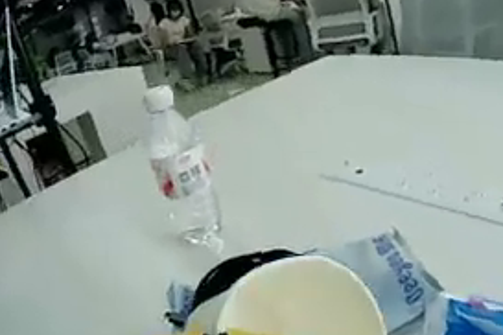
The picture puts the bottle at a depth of 16 inches.
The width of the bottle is 2 inches.
